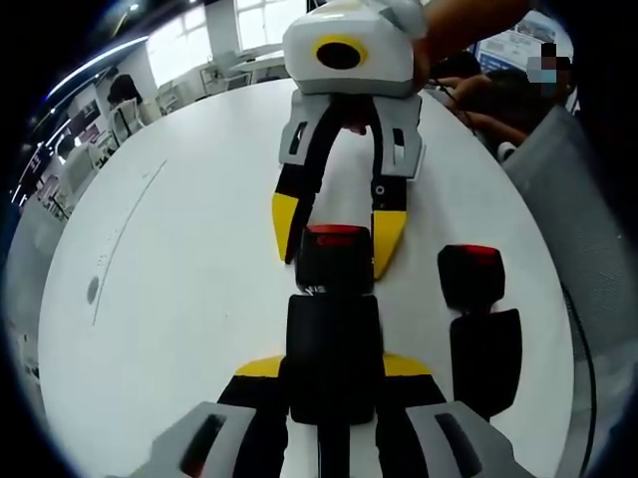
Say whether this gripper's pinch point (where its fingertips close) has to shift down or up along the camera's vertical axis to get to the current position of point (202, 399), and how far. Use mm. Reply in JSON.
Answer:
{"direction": "down", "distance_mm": 43}

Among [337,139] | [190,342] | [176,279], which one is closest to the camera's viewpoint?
[190,342]

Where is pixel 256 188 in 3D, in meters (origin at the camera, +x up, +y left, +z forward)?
(0.070, 0.075, 0.201)

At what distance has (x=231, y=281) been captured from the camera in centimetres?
15.0

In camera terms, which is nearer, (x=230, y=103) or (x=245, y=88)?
(x=230, y=103)

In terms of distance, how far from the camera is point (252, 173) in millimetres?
214

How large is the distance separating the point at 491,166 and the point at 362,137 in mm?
207

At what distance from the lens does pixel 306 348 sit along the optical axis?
0.093 meters

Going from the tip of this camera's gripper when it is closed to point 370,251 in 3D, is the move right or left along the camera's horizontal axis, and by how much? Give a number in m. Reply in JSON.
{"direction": "right", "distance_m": 0.023}

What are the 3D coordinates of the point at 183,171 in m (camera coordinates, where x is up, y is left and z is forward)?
(0.122, 0.210, 0.234)

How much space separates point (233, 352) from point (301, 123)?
0.168 metres

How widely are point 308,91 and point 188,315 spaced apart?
190 millimetres

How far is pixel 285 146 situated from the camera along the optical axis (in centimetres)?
13.6

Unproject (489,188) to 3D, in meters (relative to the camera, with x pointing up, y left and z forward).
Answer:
(0.087, -0.206, 0.203)

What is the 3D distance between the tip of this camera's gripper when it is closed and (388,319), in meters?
0.044

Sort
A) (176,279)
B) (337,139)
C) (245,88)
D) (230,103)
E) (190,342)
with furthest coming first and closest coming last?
(245,88) → (230,103) → (337,139) → (176,279) → (190,342)

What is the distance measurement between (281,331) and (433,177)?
0.713ft

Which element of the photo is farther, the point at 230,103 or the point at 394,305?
the point at 230,103

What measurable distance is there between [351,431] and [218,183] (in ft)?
0.867

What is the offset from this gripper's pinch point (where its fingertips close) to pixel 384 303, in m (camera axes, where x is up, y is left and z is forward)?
(0.026, -0.034, 0.024)

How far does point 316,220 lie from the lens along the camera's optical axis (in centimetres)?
17.7

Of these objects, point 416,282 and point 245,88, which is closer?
point 416,282

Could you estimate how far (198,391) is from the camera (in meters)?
0.106

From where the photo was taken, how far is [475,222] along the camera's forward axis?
0.175 metres

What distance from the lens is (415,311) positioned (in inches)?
5.34

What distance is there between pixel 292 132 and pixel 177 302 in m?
0.163

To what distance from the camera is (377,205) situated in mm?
126
